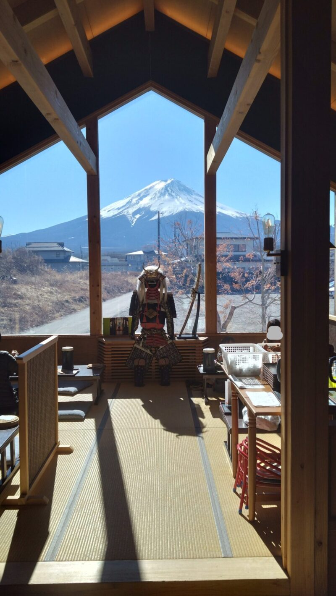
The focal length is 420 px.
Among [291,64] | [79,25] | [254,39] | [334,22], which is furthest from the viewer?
[79,25]

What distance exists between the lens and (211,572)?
1958 mm

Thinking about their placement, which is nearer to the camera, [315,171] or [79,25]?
[315,171]

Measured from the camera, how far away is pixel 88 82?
568cm

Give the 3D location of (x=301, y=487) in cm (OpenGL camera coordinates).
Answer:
(59, -84, -189)

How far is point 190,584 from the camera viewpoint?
190 cm

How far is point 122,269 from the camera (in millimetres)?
6055

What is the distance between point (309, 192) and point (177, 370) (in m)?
3.99

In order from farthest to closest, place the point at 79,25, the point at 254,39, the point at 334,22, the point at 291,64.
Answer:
the point at 79,25 → the point at 334,22 → the point at 254,39 → the point at 291,64

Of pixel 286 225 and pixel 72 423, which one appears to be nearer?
pixel 286 225

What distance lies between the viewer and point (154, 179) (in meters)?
5.97

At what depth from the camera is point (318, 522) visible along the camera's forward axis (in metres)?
1.88

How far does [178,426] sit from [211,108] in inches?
164

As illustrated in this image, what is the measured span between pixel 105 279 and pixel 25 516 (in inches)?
152

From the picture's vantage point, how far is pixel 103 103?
577cm

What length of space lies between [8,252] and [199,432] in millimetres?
3683

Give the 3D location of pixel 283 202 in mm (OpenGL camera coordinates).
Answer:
(535, 443, -1966)

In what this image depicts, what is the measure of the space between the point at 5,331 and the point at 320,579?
16.2ft

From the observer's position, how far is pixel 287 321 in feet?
6.30

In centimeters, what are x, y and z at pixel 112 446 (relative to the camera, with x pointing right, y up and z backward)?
(-45, -121, -345)

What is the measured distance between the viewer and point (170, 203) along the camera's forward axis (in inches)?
235

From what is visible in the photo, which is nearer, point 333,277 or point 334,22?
point 334,22

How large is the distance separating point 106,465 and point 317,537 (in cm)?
167
